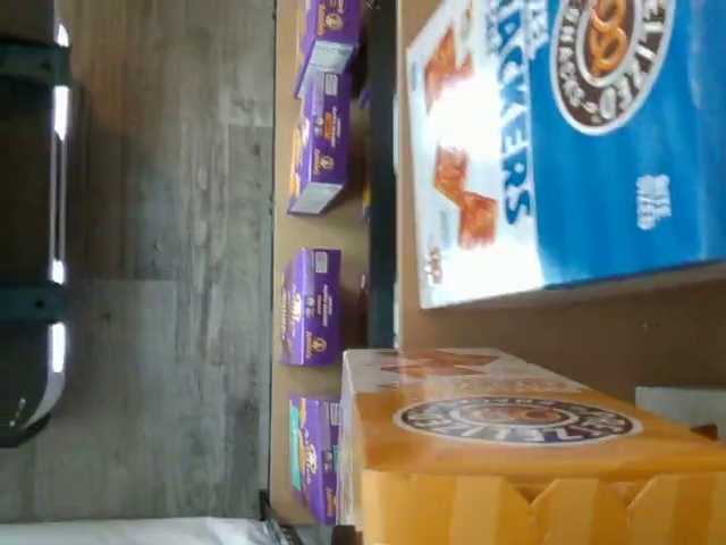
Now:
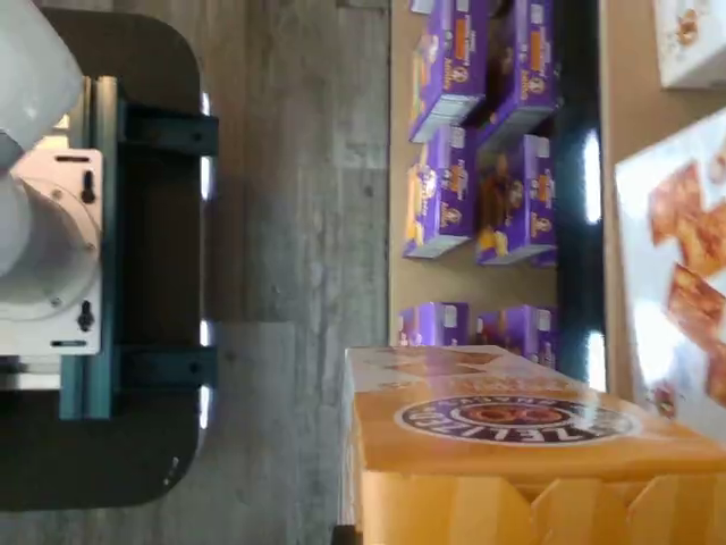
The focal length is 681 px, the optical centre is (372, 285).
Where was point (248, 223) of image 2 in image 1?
[128, 177]
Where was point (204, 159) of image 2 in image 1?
[59, 91]
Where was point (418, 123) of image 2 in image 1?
[299, 75]
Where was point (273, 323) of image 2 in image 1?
[154, 281]
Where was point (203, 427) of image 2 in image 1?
[56, 371]
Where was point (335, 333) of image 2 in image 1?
[219, 292]
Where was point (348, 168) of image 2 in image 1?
[235, 125]
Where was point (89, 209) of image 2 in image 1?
out of view
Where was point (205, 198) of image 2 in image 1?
[59, 131]
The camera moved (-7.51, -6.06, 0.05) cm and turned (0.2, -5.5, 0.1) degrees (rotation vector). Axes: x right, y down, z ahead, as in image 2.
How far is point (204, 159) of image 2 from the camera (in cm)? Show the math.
Match in image 1: (59, 91)
Lens distortion: small
Without the rotation = (59, 91) rotated by (-0.2, 5.5, -0.1) degrees = (135, 101)
Disparity in x = 135 - 204 = -69 px
Pixels from centre = 135 - 372 = -237 px
Depth = (focal length * move right - pixels from centre * move ahead) / disparity = (681 * (-7.51) - (-237) * 0.05) / (-69) = (-5114.31 - (-11.85)) / (-69) = -5102.46 / (-69) = 73.9 cm
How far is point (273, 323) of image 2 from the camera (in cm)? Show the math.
Match in image 1: (154, 281)
Lens distortion: small
Without the rotation = (154, 281) rotated by (-0.2, 5.5, -0.1) degrees = (224, 284)
Disparity in x = 224 - 273 = -49 px
Pixels from centre = 224 - 372 = -148 px
Depth = (focal length * move right - pixels from centre * move ahead) / disparity = (681 * (-7.51) - (-148) * 0.05) / (-49) = (-5114.31 - (-7.4)) / (-49) = -5106.91 / (-49) = 104.2 cm
